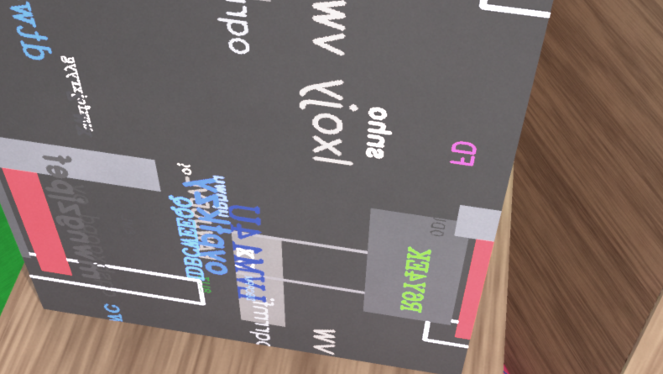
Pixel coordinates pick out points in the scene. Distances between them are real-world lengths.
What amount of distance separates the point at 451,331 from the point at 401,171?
0.260 feet

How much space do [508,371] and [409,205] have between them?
0.655 m

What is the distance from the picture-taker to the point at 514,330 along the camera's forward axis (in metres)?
0.839

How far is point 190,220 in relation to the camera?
29.0cm

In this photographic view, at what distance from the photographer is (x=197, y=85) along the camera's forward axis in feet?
0.799

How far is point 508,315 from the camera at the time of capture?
0.840 m

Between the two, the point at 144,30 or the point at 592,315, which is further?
the point at 592,315

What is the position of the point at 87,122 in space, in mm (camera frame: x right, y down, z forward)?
(-67, -18, 263)

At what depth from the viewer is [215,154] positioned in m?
0.263

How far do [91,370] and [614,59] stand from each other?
37.6 cm

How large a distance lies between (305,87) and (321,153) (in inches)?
0.95

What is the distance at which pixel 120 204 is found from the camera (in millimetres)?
290

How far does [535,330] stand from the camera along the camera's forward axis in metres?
0.795

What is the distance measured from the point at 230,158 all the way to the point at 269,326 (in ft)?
0.286

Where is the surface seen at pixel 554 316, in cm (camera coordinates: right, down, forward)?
(17.7, 10.3, 75.3)

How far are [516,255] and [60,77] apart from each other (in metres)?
0.590

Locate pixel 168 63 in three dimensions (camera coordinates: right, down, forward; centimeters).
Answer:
(-4.1, -3.1, 23.9)

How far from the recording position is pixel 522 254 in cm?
77.7

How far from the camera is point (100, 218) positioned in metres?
0.298
